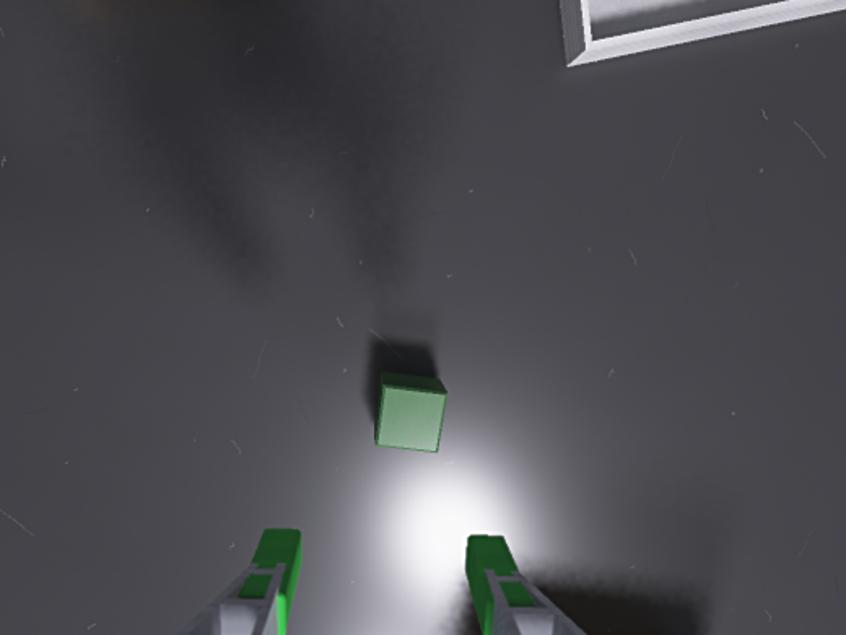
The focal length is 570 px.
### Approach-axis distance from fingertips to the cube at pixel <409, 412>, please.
3in

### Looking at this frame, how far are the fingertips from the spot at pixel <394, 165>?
6in

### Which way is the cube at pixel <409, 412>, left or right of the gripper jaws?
right

